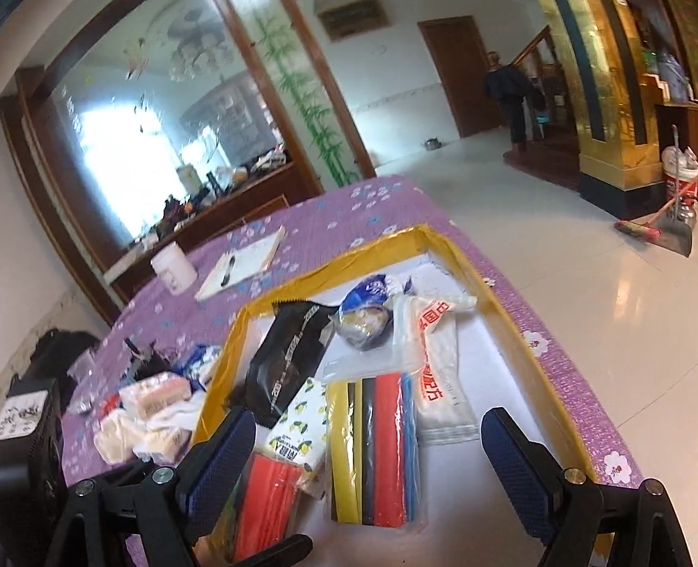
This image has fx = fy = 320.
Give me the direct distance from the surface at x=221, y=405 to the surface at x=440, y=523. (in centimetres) 20.5cm
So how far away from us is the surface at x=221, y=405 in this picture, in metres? 0.247m
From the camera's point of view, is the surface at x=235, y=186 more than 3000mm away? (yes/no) no
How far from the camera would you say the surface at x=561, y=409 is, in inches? 4.1in
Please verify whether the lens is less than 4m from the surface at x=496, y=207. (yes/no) yes
